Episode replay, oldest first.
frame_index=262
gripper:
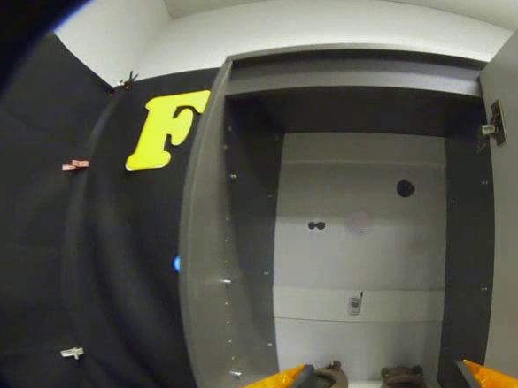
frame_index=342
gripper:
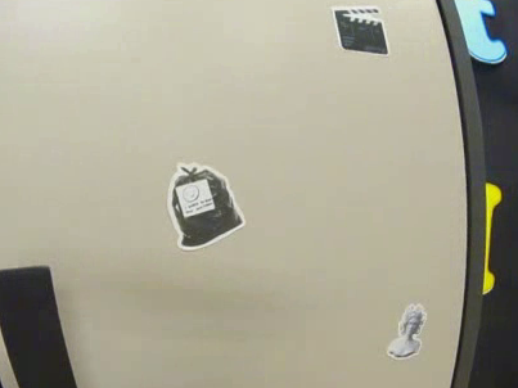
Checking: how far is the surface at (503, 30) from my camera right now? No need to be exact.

93 cm.

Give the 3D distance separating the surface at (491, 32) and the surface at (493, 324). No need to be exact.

90 cm.

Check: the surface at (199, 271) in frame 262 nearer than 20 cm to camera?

No.

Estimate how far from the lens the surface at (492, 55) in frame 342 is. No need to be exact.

93 cm.

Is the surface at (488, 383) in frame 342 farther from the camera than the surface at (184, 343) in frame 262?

Yes.

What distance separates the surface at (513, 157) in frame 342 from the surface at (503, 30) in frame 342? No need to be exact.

41 cm.

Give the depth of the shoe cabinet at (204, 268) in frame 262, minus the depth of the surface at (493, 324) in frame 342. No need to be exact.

-63 cm.

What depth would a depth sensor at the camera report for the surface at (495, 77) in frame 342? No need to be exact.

94 cm.

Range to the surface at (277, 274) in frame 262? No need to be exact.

57 cm.

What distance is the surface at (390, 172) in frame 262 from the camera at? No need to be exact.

54 cm.

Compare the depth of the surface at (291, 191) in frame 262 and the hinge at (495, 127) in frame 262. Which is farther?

The surface at (291, 191) in frame 262.

